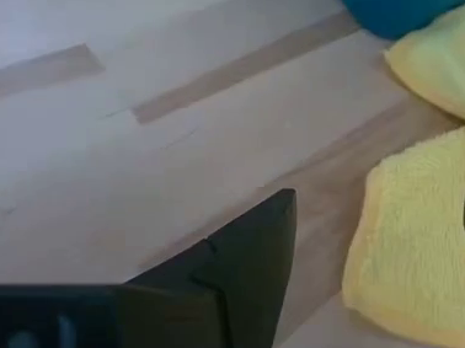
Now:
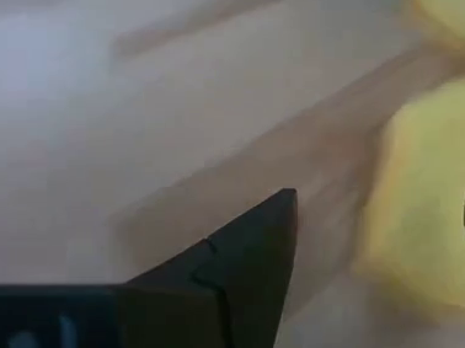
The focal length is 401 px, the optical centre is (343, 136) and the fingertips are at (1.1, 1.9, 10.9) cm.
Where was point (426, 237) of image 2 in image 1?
[400, 275]
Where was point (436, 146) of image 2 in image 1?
[409, 198]
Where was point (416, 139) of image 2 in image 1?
[394, 187]
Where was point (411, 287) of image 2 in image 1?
[385, 317]
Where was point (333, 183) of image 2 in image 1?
[322, 229]
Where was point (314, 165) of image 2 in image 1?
[305, 213]
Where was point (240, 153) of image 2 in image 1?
[246, 201]
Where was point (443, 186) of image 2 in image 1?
[415, 231]
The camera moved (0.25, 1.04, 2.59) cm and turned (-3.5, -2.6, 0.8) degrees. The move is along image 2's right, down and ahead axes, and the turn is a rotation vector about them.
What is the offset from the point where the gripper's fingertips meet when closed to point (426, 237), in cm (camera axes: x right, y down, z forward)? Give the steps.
Match in image 1: (400, 275)
Lens distortion: small
Corrected for the turn = (400, 275) rotated by (3.5, 2.6, -0.8) degrees = (419, 248)
Parallax in y = 248 − 237 = 11 px
Pixels from centre = 248 − 136 = 112 px
Depth = (focal length × move down − pixels from centre × move ahead) / parallax = (401 × 1.04 − 112 × 2.59) / 11 = (417.04 − 290.08) / 11 = 126.96 / 11 = 11.5 cm
Right of the camera = (x − centre x) × depth / focal length = (426 − 343) × 11.5 / 401 = 2.4 cm
Down from the camera = (y − centre y) × depth / focal length = (237 − 136) × 11.5 / 401 = 2.9 cm
From the fingertips = (right, down, depth) − fingertips = (2.4, 2.9, 11.5) − (1.1, 1.9, 10.9) = (1.3, 1.0, 0.6) cm
Would closing now pinch that exact spot? maybe
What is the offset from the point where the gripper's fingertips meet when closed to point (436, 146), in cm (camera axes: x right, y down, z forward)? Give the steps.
Match in image 1: (409, 198)
Lens distortion: small
Corrected for the turn = (409, 198) rotated by (3.5, 2.6, -0.8) degrees = (428, 172)
Parallax in y = 172 − 146 = 26 px
Pixels from centre = 172 − 136 = 36 px
Depth = (focal length × move down − pixels from centre × move ahead) / parallax = (401 × 1.04 − 36 × 2.59) / 26 = (417.04 − 93.24) / 26 = 323.8 / 26 = 12.5 cm
Right of the camera = (x − centre x) × depth / focal length = (436 − 343) × 12.5 / 401 = 2.9 cm
Down from the camera = (y − centre y) × depth / focal length = (146 − 136) × 12.5 / 401 = 0.3 cm
From the fingertips = (right, down, depth) − fingertips = (2.9, 0.3, 12.5) − (1.1, 1.9, 10.9) = (1.8, -1.6, 1.6) cm
Would closing now pinch that exact spot? no
